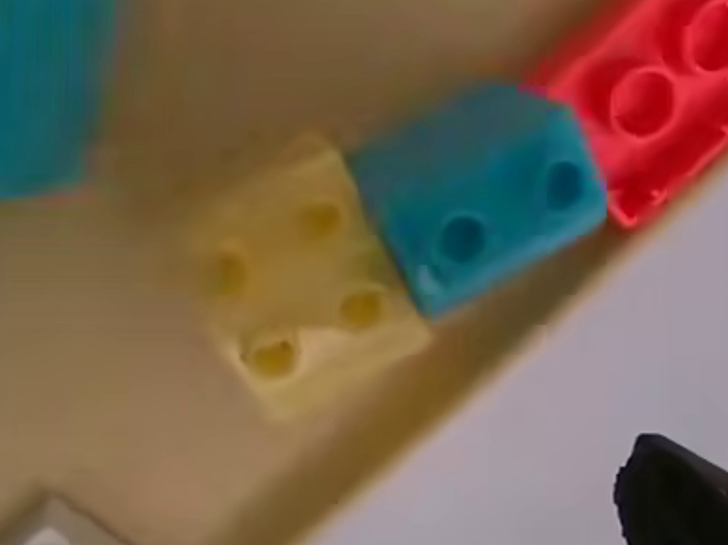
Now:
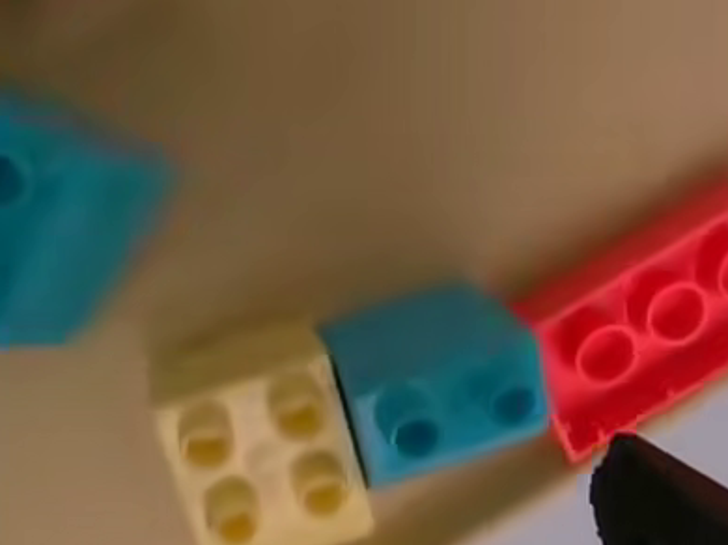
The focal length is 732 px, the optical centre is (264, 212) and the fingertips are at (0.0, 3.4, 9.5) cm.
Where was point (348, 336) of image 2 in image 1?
[375, 158]
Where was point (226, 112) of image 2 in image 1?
out of view
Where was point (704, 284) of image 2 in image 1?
out of view
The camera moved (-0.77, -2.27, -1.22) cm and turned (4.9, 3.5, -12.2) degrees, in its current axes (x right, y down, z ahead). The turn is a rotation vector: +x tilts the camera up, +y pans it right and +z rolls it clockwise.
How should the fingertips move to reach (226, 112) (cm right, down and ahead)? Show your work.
In image 1: out of view, so can't triangulate
Depth ≈ 13.0 cm
Right of the camera = (x - centre x) × depth / focal length = (226 - 264) × 13.0 / 732 = -0.7 cm
Down from the camera = (y - centre y) × depth / focal length = (112 - 212) × 13.0 / 732 = -1.8 cm
Offset = (right, down, depth) - fingertips = (-0.7, -1.8, 13.0) - (0.0, 3.4, 9.5) = (-0.7, -5.2, 3.5) cm
Between the fingers? no
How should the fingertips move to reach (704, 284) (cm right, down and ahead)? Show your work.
In image 1: out of view, so can't triangulate
Depth ≈ 14.2 cm
Right of the camera = (x - centre x) × depth / focal length = (704 - 264) × 14.2 / 732 = 8.5 cm
Down from the camera = (y - centre y) × depth / focal length = (284 - 212) × 14.2 / 732 = 1.4 cm
Offset = (right, down, depth) - fingertips = (8.5, 1.4, 14.2) - (0.0, 3.4, 9.5) = (8.5, -2.0, 4.7) cm
Between the fingers? no
